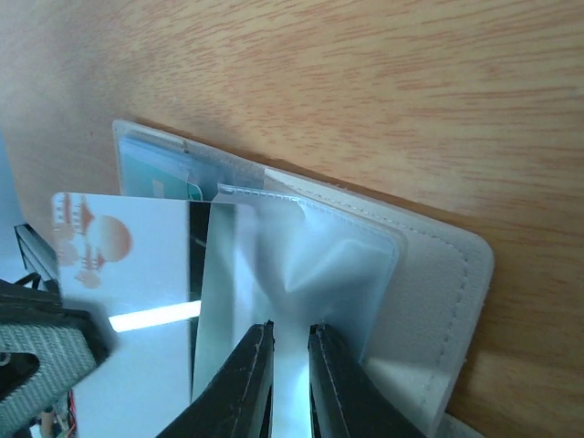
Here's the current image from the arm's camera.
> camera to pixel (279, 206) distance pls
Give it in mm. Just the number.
92
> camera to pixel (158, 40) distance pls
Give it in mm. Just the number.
127
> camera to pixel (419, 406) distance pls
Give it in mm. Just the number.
76
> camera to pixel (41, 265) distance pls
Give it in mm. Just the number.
446
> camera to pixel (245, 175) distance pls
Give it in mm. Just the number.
101
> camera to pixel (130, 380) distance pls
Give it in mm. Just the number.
105
